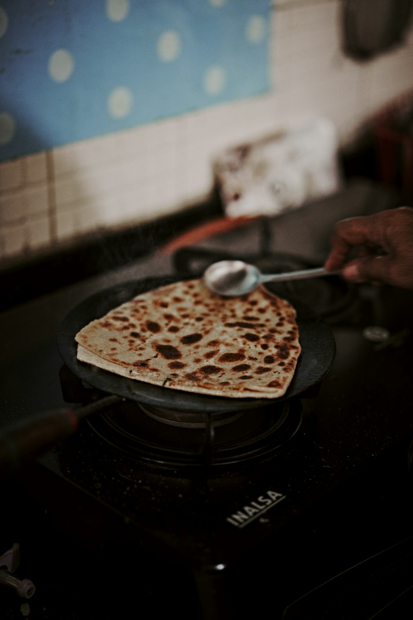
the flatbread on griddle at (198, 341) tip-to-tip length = 21 cm
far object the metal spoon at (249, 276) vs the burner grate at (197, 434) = The metal spoon
